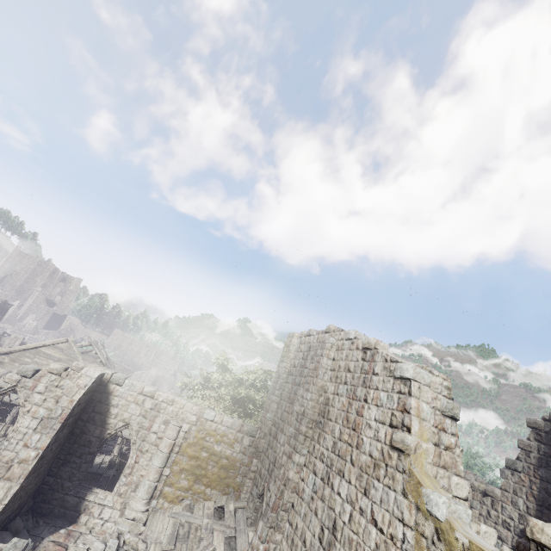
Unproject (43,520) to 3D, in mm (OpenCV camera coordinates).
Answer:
(-9836, 10384, 11680)

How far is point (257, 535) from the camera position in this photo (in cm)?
1046

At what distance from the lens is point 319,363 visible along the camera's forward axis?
12.7m

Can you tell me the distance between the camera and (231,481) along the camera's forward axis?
48.0 ft

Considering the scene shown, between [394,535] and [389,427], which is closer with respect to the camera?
[394,535]

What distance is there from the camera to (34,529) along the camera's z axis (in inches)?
436

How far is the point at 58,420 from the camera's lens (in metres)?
11.0

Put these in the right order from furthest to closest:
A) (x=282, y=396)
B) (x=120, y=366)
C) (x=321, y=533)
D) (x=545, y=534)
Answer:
1. (x=120, y=366)
2. (x=282, y=396)
3. (x=321, y=533)
4. (x=545, y=534)

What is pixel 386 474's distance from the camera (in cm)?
741

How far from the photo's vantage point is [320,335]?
1493 cm

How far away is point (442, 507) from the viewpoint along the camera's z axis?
18.9ft

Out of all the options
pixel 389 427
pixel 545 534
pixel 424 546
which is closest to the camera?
pixel 545 534

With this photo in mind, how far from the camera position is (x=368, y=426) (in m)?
8.80

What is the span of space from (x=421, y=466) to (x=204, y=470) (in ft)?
38.7

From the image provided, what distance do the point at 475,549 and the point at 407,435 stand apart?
2.42 m

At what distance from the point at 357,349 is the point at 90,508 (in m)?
14.1

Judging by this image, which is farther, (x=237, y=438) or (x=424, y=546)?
(x=237, y=438)

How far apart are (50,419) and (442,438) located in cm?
1406

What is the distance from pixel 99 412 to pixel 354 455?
1228 centimetres

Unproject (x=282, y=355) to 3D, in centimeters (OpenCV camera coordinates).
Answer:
(48, 525, 1797)

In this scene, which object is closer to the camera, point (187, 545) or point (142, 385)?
point (187, 545)

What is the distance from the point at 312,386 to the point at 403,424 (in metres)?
5.14

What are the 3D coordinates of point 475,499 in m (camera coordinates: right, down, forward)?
(9.54, 10.68, 13.12)
